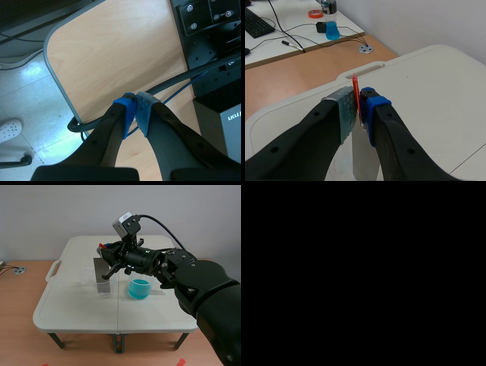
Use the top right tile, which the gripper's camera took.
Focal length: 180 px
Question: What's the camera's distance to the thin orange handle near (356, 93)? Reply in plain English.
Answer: In camera coordinates, the thin orange handle near (356, 93) has a depth of 12.6 centimetres.

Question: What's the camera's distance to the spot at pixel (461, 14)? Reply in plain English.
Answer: In camera coordinates, the spot at pixel (461, 14) has a depth of 52.1 centimetres.

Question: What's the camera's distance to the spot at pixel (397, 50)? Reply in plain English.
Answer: In camera coordinates, the spot at pixel (397, 50) has a depth of 85.0 centimetres.

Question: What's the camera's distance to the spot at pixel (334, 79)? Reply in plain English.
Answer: In camera coordinates, the spot at pixel (334, 79) has a depth of 74.3 centimetres.

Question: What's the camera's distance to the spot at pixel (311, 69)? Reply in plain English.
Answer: In camera coordinates, the spot at pixel (311, 69) has a depth of 78.3 centimetres.

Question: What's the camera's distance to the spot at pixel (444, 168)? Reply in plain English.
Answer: In camera coordinates, the spot at pixel (444, 168) has a depth of 26.7 centimetres.

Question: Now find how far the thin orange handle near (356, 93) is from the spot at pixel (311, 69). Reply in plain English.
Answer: Measured in 3D, the distance from the spot at pixel (311, 69) to the thin orange handle near (356, 93) is 69.9 centimetres.

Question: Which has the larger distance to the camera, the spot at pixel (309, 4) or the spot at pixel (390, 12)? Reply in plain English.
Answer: Between the spot at pixel (309, 4) and the spot at pixel (390, 12), the one lying at greater depth is the spot at pixel (309, 4).

